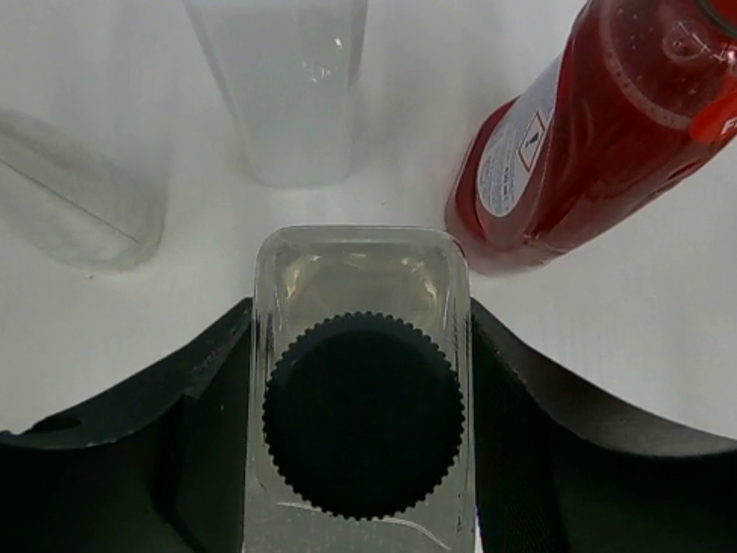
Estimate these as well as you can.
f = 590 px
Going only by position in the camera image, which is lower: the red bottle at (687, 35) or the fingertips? In the camera image, the fingertips appear lower than the red bottle at (687, 35).
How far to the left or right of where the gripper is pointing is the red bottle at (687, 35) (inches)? Looks like 2.7 in to the right.
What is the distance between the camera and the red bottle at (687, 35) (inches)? Looks like 4.9 in.
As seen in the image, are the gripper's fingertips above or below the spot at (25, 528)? The gripper's fingertips appear above the spot at (25, 528) in the image.
